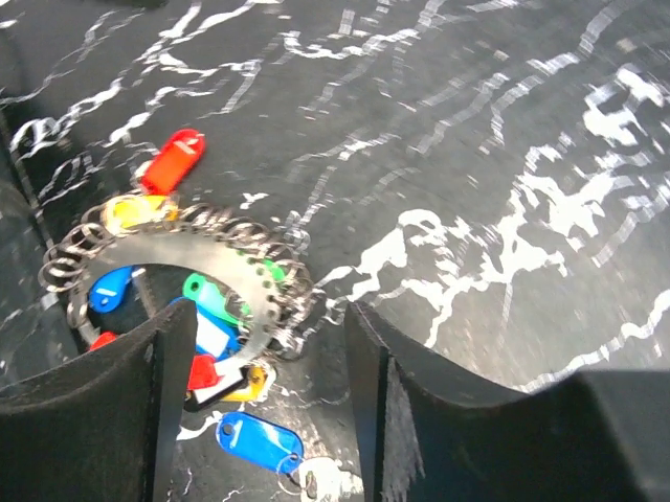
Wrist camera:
How long is a straight line from the fingertips to the red key at (181, 152) (inches)?
=> approximately 6.5 in
Is the blue-tagged key at (252, 438) at a distance of less than 8 in from the tips of the gripper fingers?
=> yes
